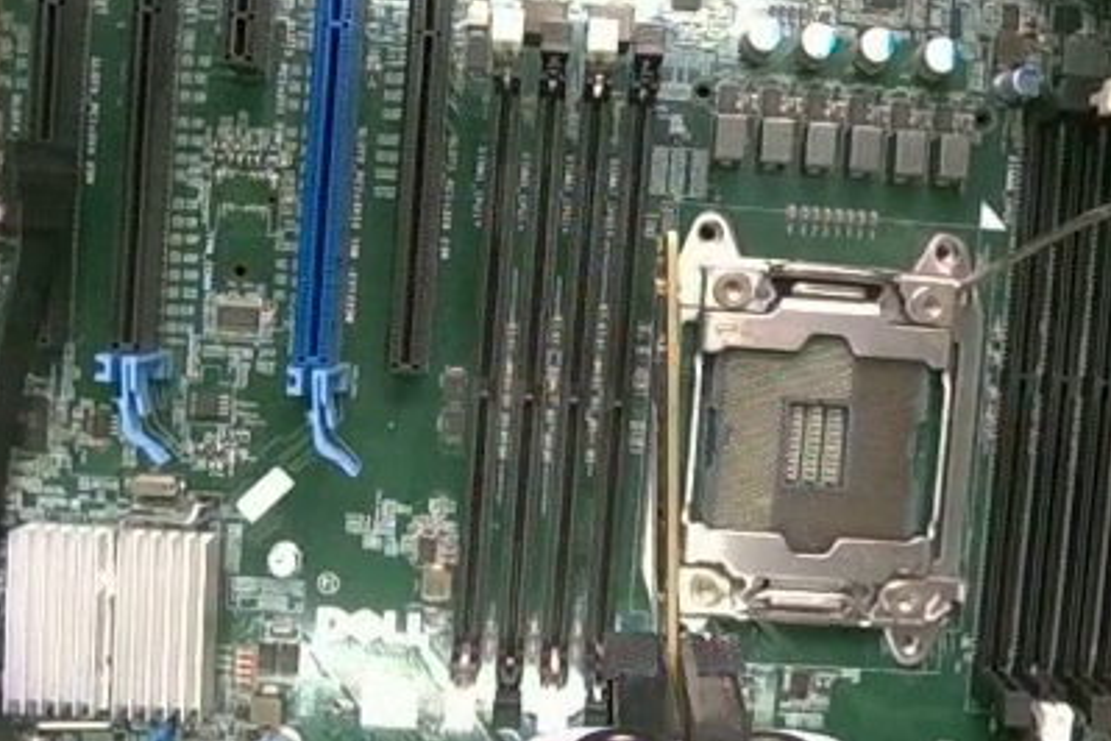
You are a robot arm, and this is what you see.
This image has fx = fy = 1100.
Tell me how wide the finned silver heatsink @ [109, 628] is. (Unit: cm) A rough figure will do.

4 cm

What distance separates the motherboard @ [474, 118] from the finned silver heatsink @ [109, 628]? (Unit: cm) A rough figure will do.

14 cm

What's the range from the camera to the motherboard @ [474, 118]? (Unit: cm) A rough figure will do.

25 cm

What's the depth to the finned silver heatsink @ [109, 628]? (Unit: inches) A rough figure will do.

10 in

